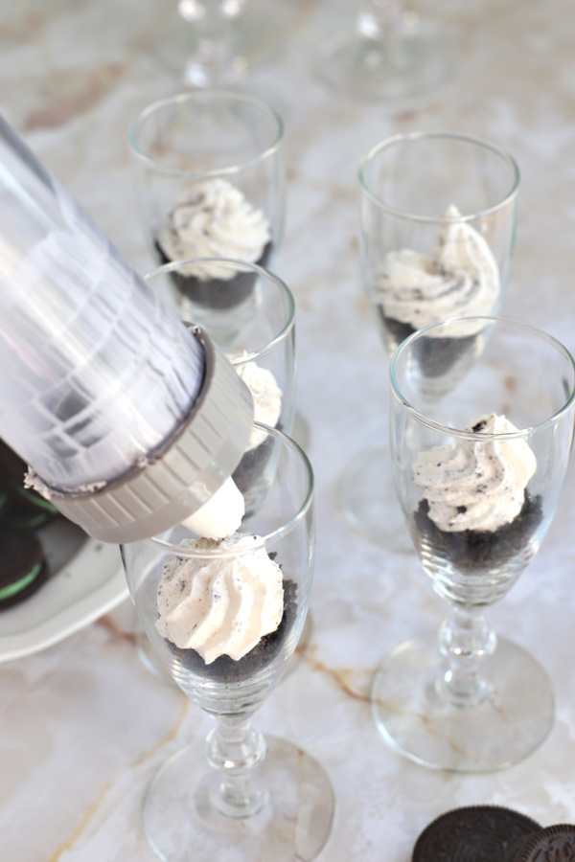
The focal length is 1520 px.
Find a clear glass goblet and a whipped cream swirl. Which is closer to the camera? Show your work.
Clear glass goblet: at (425, 269), depth ≈ 52.1 cm
Whipped cream swirl: at (220, 599), depth ≈ 40.0 cm
Depths: 40.0 < 52.1
Answer: whipped cream swirl
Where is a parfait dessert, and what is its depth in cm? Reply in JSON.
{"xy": [477, 504], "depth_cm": 43.0}
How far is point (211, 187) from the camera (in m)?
0.543
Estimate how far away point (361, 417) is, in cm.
58.5
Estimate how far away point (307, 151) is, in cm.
72.4
